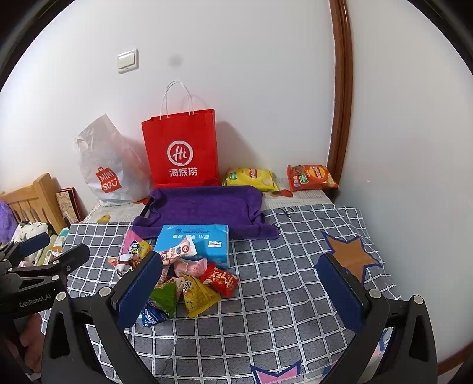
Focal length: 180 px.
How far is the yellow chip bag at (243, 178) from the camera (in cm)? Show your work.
True span ≈ 17.3 cm
Endpoints: (224, 177), (274, 181)
Span in pixels = √((274 − 224)² + (181 − 177)²) = 50 px
Distance from the camera = focal length × true span / span in pixels = 180 × 17.3 / 50 = 62.3 cm
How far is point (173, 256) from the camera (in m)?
0.31
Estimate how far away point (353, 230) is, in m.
0.45
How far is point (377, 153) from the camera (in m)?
0.45
